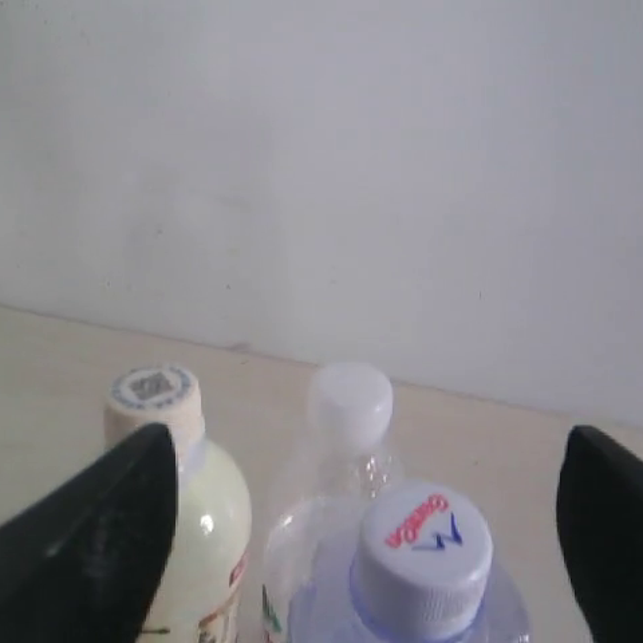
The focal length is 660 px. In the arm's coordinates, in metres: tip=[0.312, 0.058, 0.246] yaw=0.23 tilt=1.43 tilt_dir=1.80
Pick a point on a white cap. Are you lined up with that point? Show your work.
White cap: at (422, 565)
Spot straight below the gripper: below the image
Offset right in the image ≈ 0.013 m
Offset up in the image ≈ 0.012 m
Image right, in the arm's axes = (cos(yaw), sin(yaw)) = (cos(0.23), sin(0.23)) = (0.974, 0.228)
Image up, in the arm's axes = (-sin(yaw), cos(yaw)) = (-0.228, 0.974)
Move = offset right * image right + offset up * image up = 0.013 * (0.974, 0.228) + 0.012 * (-0.228, 0.974) = (0.010, 0.015) m
Target = tip + move = (0.312, 0.058) + (0.010, 0.015) = (0.322, 0.073) m
Distance to move = sqrt(0.010^2 + 0.015^2) = 0.018 m
Lined up (within 0.02 m)? 0.018 < 0.02, so yes
